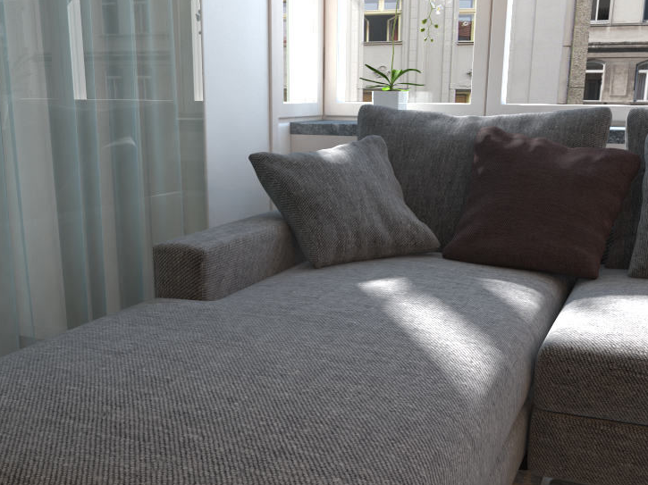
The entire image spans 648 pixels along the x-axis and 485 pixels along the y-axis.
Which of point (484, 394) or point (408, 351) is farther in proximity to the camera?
point (408, 351)

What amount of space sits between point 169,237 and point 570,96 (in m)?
57.4

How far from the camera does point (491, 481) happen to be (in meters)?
1.42

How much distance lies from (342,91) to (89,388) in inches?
1564

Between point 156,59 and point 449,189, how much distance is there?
96 cm

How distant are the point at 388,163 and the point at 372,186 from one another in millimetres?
176

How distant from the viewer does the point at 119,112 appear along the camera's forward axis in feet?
7.14

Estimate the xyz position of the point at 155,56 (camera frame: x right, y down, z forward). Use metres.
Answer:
(-0.48, -0.53, 2.32)

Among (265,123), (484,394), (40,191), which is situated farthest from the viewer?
(265,123)

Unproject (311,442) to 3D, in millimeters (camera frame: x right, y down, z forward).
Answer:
(-18, 290, 1124)

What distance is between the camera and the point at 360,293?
1.96 metres

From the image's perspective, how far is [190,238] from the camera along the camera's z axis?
2037mm

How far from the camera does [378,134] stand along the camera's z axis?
8.82 feet

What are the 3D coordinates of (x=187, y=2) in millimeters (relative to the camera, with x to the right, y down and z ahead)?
(-411, -718, 2444)

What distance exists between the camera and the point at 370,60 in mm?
62605

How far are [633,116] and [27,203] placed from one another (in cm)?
175

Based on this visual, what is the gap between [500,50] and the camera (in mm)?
3102

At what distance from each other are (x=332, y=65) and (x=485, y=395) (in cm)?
224

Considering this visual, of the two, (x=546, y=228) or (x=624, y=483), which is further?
(x=546, y=228)

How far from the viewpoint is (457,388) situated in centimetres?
137

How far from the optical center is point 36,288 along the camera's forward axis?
1.92m

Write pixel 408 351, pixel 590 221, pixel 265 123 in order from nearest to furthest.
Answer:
pixel 408 351 → pixel 590 221 → pixel 265 123

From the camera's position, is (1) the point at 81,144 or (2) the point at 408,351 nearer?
(2) the point at 408,351
